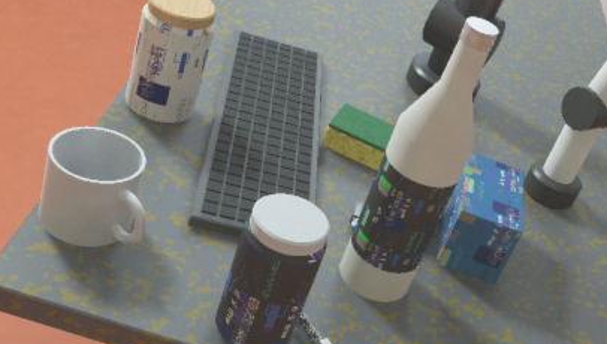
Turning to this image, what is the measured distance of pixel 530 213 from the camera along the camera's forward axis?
1.134m

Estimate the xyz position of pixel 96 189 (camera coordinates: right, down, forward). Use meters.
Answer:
(-0.184, 0.015, 0.829)

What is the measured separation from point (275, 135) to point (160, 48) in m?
0.171

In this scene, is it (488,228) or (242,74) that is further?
(242,74)

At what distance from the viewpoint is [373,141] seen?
1098 millimetres

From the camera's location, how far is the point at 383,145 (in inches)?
43.17

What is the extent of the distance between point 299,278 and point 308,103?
439mm

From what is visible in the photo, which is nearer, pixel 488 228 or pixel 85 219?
pixel 85 219

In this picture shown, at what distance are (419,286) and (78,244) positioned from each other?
34.7 centimetres

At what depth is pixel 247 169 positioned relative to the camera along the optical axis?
100.8 centimetres

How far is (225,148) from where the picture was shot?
102.9cm

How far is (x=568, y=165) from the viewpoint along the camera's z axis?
1132 mm

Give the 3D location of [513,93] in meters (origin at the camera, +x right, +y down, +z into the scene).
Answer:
(0.332, -0.124, 1.407)

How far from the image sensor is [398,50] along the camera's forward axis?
1.413 meters

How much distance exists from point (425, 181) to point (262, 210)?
0.537ft

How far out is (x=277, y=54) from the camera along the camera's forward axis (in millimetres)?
1253
